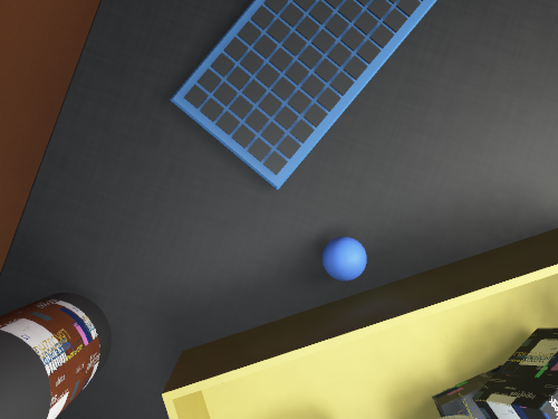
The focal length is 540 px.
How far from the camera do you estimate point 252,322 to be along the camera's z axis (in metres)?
0.511

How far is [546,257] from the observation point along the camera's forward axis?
432 mm

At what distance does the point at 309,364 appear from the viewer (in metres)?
0.511

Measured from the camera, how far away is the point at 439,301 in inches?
15.90

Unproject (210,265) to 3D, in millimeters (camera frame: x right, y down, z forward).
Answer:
(-65, 53, 509)

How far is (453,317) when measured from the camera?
518mm

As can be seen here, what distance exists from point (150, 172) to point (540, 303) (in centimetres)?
38.4

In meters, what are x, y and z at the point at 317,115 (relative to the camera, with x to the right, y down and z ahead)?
(0.035, -0.086, 0.498)

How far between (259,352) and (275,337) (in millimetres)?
32

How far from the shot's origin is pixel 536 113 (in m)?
0.526

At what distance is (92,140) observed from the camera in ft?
1.653

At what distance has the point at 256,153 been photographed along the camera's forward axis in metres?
0.495
